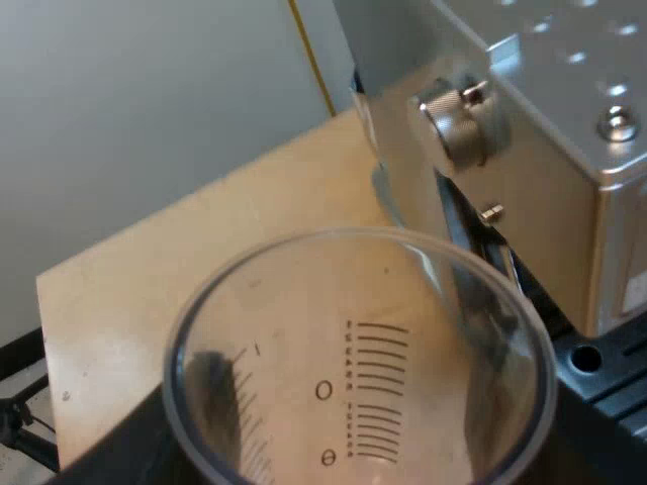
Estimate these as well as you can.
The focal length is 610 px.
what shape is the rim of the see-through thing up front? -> it's round.
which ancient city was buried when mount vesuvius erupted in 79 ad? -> pompeii was buried, along with nearby herculaneum.
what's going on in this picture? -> a clear round container with printed markings is held up close to the camera, over a light wooden table with a shiny metal machine on it.
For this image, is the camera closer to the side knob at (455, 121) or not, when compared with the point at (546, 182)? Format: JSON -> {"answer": false}
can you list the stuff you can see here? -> there's a clear marked container, a wooden tabletop, a metal machine with a knob, and a pale wall or panel.
